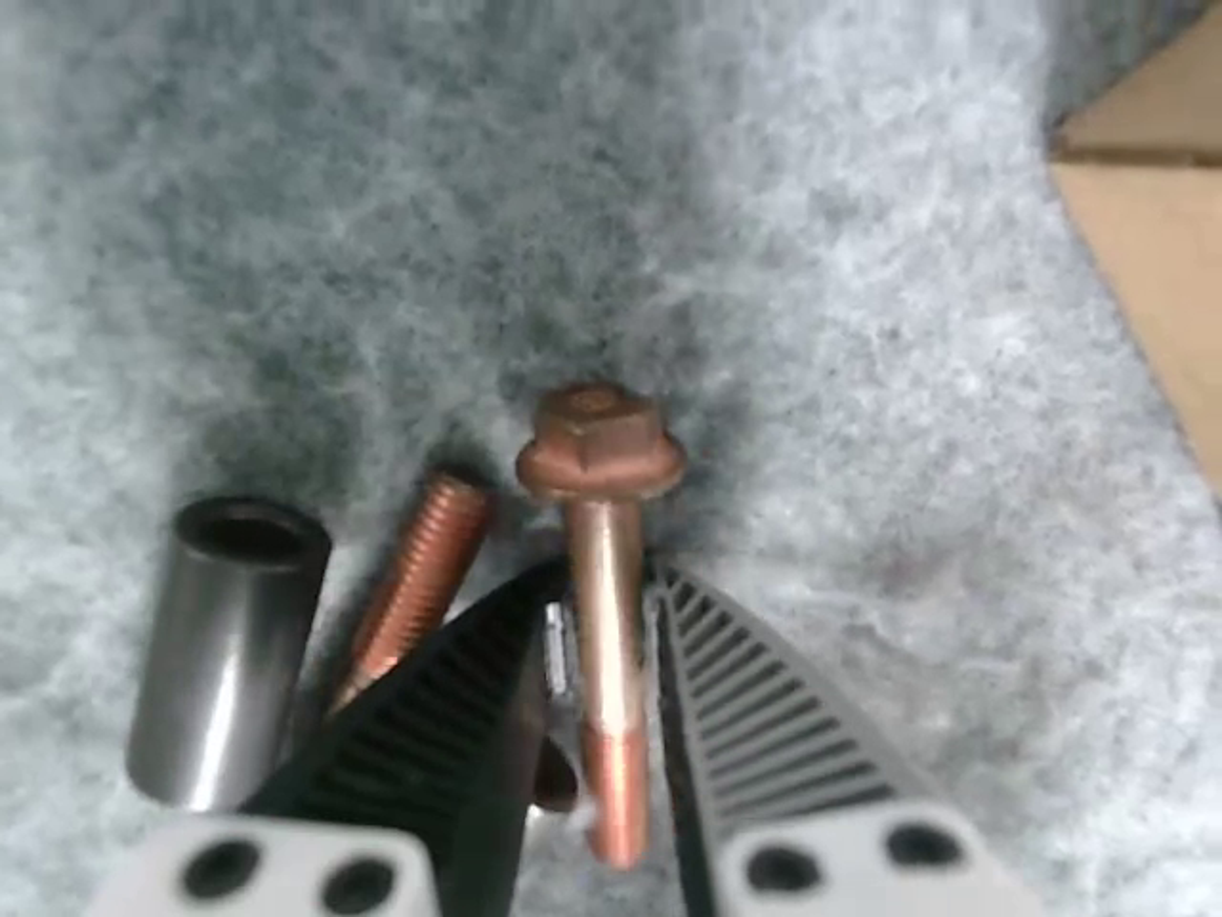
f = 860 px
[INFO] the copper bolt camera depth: 9.9 centimeters
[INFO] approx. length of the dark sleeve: 3.8 centimeters
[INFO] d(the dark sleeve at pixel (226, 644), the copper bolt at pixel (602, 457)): 4.9 centimeters
